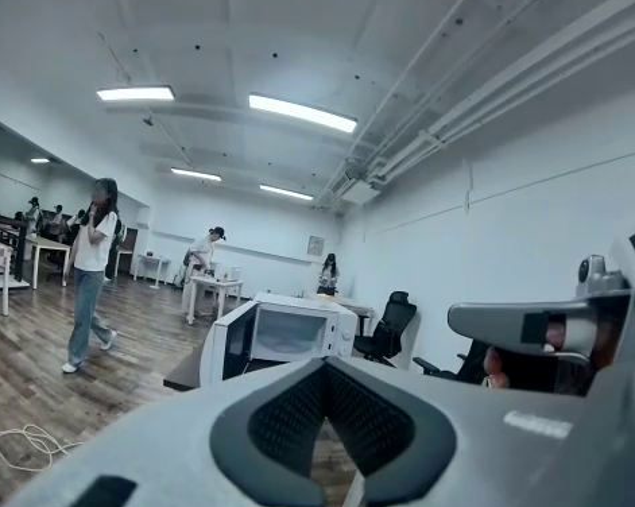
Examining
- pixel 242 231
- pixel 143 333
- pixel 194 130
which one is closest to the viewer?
pixel 143 333

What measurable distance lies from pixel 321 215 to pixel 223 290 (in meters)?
3.75

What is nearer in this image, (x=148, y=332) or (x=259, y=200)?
(x=148, y=332)

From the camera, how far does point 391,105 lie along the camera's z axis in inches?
94.77

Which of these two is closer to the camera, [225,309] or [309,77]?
[309,77]

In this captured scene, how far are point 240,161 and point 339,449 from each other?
523.6 centimetres

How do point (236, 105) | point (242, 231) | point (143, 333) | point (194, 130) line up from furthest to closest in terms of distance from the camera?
point (242, 231) → point (194, 130) → point (236, 105) → point (143, 333)

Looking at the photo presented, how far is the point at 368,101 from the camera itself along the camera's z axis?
95.11 inches

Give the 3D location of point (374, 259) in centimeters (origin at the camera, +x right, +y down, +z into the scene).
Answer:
(105.6, 11.0, 371.4)

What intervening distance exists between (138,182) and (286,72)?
438.5 cm

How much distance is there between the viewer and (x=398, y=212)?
3230 mm

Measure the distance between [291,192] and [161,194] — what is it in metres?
3.86

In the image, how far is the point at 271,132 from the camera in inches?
122.69

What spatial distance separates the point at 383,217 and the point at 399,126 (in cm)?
166.8

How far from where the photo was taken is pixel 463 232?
6.239 ft

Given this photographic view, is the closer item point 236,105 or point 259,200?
point 236,105

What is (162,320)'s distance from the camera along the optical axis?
262.9 cm

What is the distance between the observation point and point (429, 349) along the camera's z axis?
1975 millimetres

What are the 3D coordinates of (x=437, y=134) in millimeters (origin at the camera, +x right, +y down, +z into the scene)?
(1282, -1290, 1834)

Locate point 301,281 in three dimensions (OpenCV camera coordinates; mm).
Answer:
(-454, 778, 5666)

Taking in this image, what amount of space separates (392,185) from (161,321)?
14.877 feet

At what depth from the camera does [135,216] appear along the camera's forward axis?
4.57 metres

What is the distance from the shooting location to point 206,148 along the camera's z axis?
3.97 meters
